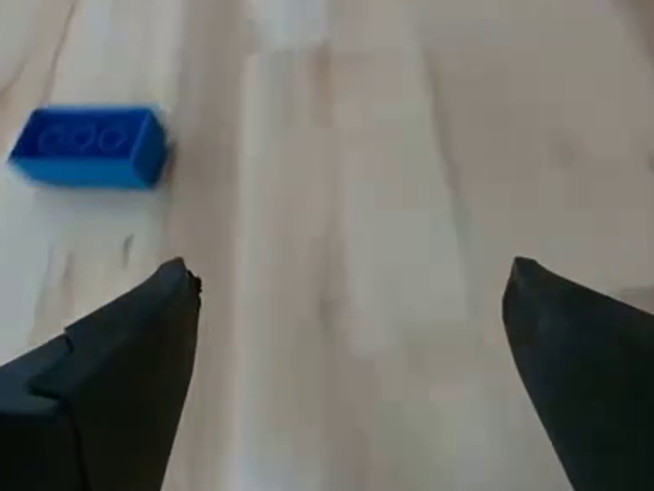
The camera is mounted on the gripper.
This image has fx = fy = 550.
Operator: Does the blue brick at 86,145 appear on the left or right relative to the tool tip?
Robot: left
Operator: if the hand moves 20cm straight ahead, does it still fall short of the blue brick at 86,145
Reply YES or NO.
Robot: NO
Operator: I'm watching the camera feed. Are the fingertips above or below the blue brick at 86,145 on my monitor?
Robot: below
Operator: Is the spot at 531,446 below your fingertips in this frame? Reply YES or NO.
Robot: YES
